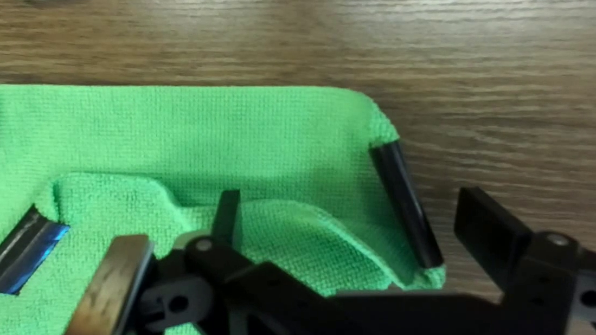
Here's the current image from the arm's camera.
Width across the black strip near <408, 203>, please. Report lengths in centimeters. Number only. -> 1.1
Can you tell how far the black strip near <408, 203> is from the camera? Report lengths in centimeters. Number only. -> 16.1
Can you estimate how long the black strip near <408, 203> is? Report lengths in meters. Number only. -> 0.054
